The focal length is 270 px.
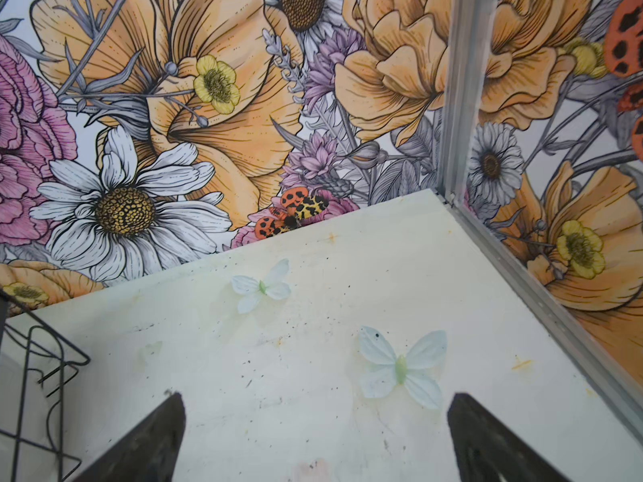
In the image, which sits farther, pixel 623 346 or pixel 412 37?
pixel 412 37

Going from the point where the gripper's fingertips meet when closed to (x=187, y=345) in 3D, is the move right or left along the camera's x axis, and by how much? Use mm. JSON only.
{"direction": "left", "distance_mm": 198}

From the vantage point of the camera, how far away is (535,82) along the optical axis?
32.5 cm

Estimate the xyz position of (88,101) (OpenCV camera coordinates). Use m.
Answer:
(-0.304, -0.170, 0.356)

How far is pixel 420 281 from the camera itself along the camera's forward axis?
380 millimetres

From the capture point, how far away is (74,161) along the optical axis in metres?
0.395

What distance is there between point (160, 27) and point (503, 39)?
1.369ft

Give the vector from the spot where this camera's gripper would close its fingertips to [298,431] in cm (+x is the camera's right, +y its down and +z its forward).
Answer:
(-2.3, 13.9, 19.2)

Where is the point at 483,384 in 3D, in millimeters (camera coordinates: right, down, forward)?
(169, 141, 277)

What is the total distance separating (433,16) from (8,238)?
0.728 m

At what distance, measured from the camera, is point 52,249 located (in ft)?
1.535

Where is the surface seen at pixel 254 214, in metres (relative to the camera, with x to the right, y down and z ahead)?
(-0.125, -0.044, 0.506)

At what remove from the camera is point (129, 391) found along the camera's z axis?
362 mm

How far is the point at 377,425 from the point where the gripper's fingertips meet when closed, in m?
0.228

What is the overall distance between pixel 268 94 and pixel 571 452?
0.497m

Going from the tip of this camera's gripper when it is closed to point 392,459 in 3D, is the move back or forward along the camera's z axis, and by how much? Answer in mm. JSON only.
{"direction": "forward", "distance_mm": 159}

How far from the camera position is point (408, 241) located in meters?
0.437

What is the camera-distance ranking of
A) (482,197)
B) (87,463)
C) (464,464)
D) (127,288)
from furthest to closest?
1. (127,288)
2. (482,197)
3. (87,463)
4. (464,464)

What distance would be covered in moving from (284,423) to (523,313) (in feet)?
0.989

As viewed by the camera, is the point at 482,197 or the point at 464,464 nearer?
the point at 464,464

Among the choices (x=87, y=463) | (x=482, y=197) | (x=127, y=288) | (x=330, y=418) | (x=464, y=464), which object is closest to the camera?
(x=464, y=464)

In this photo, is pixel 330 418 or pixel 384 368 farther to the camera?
pixel 384 368

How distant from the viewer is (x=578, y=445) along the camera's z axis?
0.757ft

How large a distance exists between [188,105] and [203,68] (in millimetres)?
50

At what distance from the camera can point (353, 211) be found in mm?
521

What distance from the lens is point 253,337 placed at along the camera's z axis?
37.8cm

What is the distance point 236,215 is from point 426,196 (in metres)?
0.352
